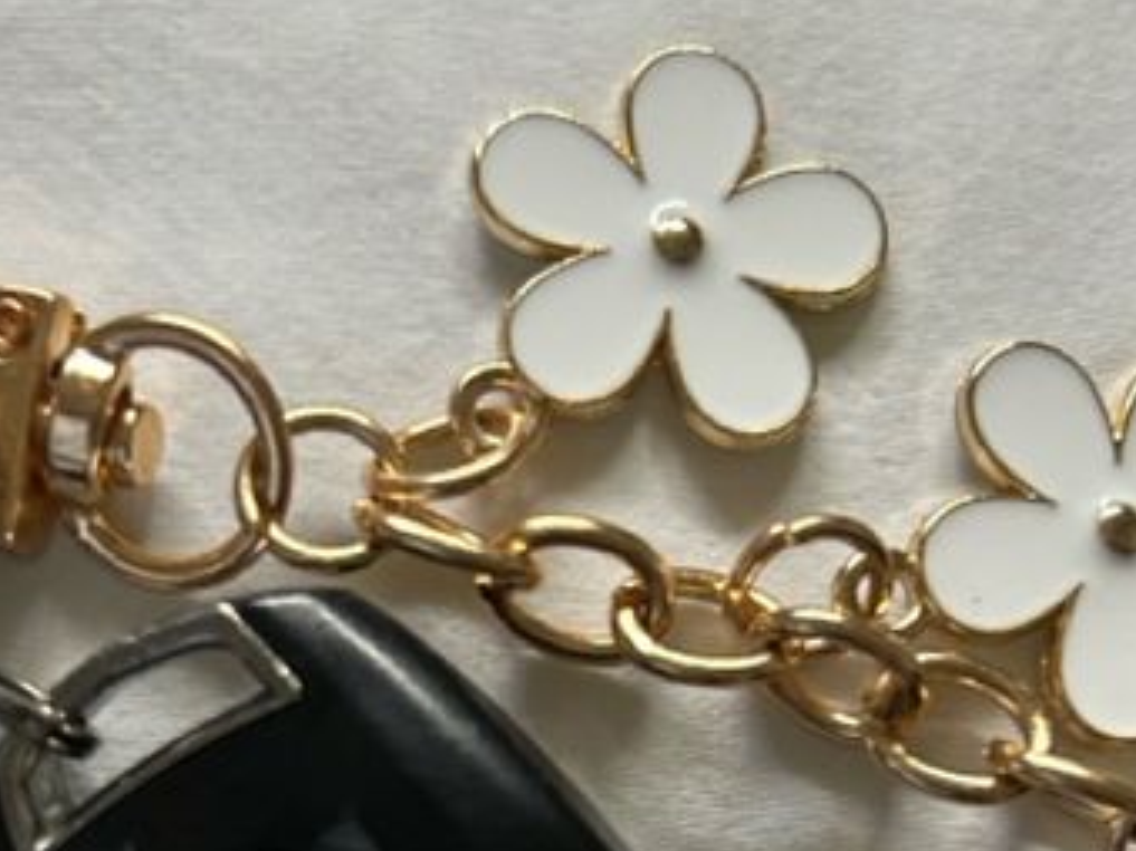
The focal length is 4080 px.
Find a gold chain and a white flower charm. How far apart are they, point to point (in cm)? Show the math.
Gold chain: pixel (534, 561), depth ≈ 22.4 cm
White flower charm: pixel (675, 249), depth ≈ 22.8 cm
Difference across the image ≈ 1.9 cm
Depth difference = 22.8 − 22.4 = 0.4 cm
Total distance = √(difference across the image² + depth difference²) = √(1.9² + 0.4²) = 1.9 cm
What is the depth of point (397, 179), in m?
0.231
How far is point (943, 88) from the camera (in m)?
0.232
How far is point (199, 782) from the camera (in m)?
0.211
